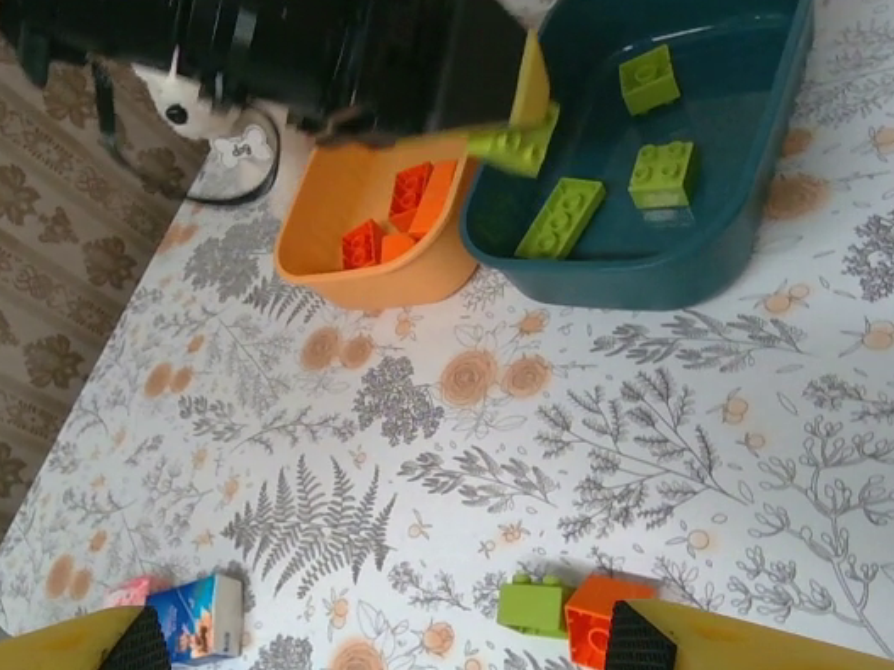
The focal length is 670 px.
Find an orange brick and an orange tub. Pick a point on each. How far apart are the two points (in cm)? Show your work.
Orange brick: pixel (587, 611), depth ≈ 29.2 cm
Orange tub: pixel (346, 190), depth ≈ 56.6 cm
Offset across the image ≈ 29.1 cm
Depth offset = 56.6 - 29.2 = 27.4 cm
Total distance = sqrt(offset across the image^2 + depth offset^2) = sqrt(29.1^2 + 27.4^2) = 40.0 cm
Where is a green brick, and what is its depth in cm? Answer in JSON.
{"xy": [565, 216], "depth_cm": 42.2}
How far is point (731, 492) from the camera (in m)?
0.310
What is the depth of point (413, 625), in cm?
37.6
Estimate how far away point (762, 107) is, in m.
0.390
